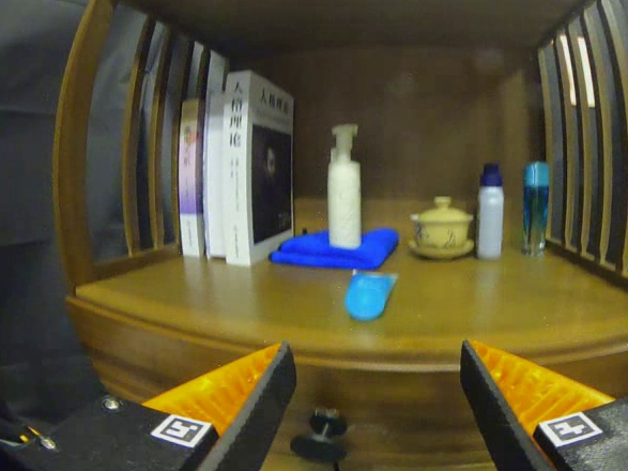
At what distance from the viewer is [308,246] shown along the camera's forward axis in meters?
0.433

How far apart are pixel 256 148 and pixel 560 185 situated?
1.418ft

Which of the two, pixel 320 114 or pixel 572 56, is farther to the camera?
pixel 320 114

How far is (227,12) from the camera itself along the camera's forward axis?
35.3 cm

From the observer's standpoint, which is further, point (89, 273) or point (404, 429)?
point (89, 273)

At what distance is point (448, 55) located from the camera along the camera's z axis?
1.475ft

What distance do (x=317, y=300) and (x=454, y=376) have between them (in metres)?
0.152

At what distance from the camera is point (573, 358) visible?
168mm

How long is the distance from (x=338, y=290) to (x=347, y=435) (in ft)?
0.527

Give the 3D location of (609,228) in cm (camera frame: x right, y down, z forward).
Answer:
(30.1, 0.1, 26.9)

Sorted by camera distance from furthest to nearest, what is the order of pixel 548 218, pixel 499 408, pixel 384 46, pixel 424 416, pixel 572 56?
pixel 384 46, pixel 548 218, pixel 572 56, pixel 424 416, pixel 499 408

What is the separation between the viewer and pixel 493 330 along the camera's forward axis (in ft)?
0.708

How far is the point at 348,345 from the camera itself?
221mm

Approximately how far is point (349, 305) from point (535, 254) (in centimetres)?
29.2

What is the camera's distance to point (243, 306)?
29.7 centimetres

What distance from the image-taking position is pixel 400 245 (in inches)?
20.02

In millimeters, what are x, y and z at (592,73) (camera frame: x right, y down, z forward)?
(294, -197, 248)
